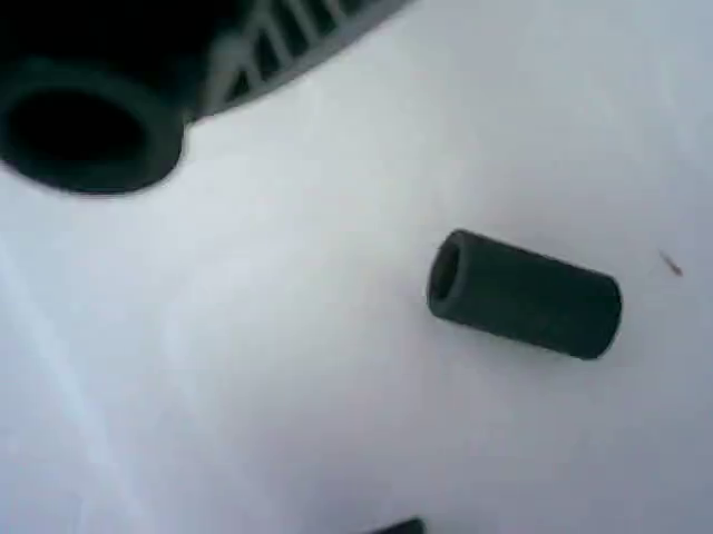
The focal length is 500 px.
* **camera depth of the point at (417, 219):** 12.1 centimeters
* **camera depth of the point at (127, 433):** 9.4 centimeters
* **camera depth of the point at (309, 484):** 10.2 centimeters
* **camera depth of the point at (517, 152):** 13.4 centimeters
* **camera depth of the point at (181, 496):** 9.5 centimeters
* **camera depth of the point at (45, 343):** 9.3 centimeters
